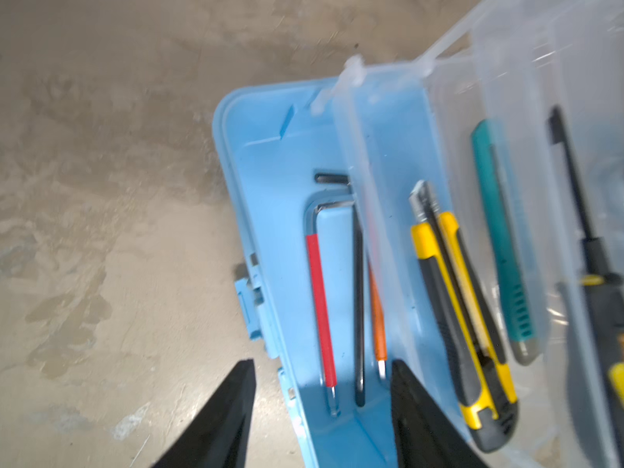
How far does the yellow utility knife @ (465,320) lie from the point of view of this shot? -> 15.9 cm.
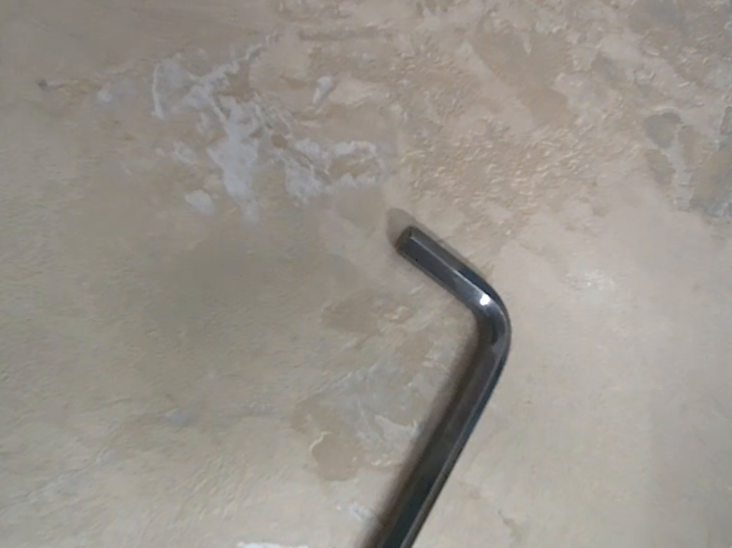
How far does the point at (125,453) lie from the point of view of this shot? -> 14.0 cm.
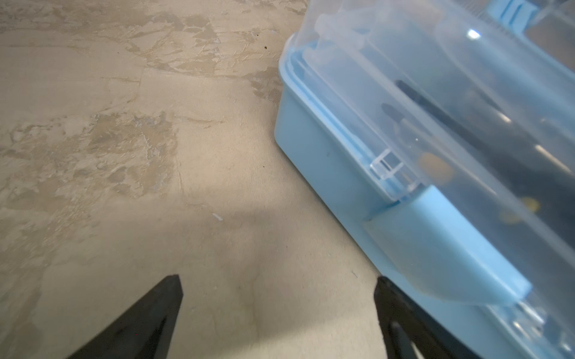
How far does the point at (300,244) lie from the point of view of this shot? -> 16.5 cm.
